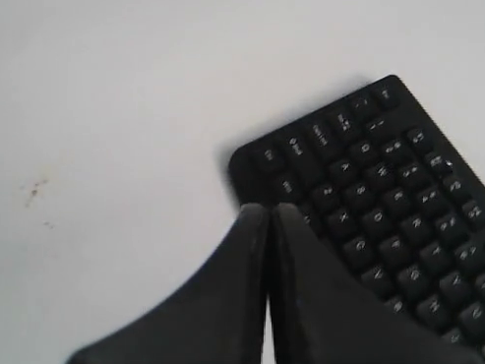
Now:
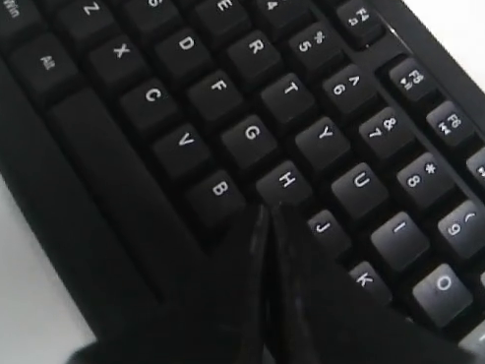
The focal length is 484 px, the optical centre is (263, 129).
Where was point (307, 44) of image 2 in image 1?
[445, 226]
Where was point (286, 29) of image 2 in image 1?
[433, 215]
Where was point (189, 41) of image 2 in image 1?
[379, 216]
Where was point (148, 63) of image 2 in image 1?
[356, 225]
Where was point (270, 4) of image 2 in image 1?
[424, 200]
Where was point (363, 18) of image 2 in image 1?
[477, 214]
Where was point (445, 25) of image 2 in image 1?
out of view
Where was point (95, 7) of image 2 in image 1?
[330, 190]
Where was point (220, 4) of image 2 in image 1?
[396, 196]
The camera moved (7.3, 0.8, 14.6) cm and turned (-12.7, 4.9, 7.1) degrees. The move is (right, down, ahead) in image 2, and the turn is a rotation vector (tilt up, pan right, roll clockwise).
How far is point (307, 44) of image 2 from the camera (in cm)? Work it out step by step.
In image 1: (445, 226)
Lens distortion: small
Corrected for the turn = (445, 226) rotated by (12.7, -4.9, -7.1) degrees = (400, 97)
Shift in x = 400 - 307 = 93 px
Pixels from centre = 400 - 263 = 137 px
Depth = (focal length * move right - pixels from centre * move ahead) / shift = (484 * 7.3 - 137 * 14.6) / 93 = (3533.2 - 2000.2) / 93 = 1533 / 93 = 16.5 cm
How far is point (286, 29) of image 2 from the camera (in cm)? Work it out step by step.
In image 1: (433, 215)
Lens distortion: small
Corrected for the turn = (433, 215) rotated by (12.7, -4.9, -7.1) degrees = (389, 88)
Shift in x = 389 - 286 = 103 px
Pixels from centre = 389 - 263 = 126 px
Depth = (focal length * move right - pixels from centre * move ahead) / shift = (484 * 7.3 - 126 * 14.6) / 103 = (3533.2 - 1839.6) / 103 = 1693.6 / 103 = 16.4 cm
